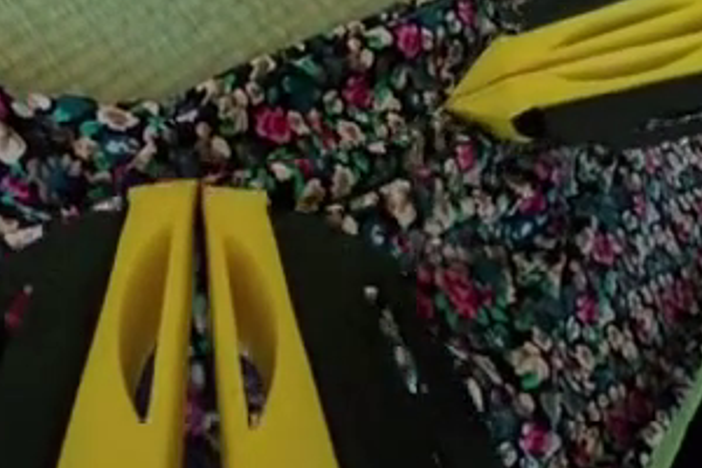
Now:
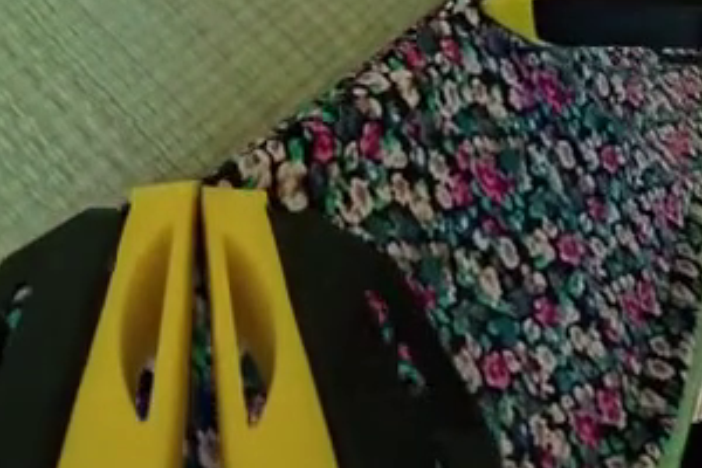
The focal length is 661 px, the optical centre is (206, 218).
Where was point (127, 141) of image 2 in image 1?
out of view
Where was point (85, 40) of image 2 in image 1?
out of view
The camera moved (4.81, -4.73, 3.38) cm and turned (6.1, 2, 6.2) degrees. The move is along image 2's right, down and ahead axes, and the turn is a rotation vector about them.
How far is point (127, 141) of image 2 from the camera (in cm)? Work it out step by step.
Same point in image 1: out of view, so can't triangulate
Depth ≈ 21.8 cm
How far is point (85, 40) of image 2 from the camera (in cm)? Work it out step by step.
Same point in image 1: out of view, so can't triangulate
Depth ≈ 22.4 cm
